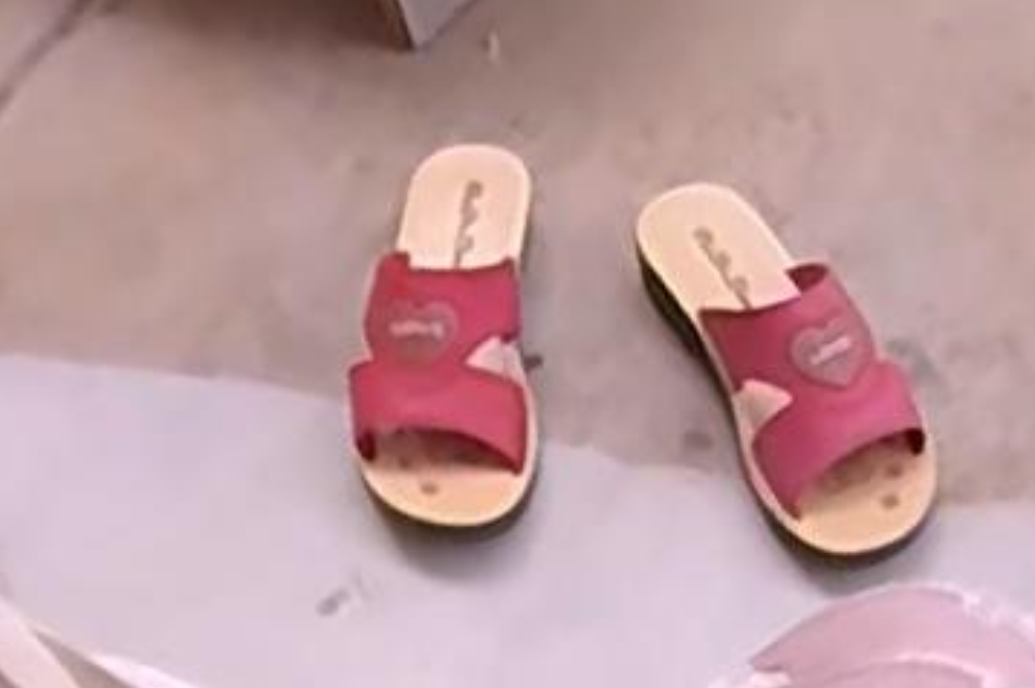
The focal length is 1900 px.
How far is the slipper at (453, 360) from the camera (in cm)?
93.9
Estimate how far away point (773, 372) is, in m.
0.882
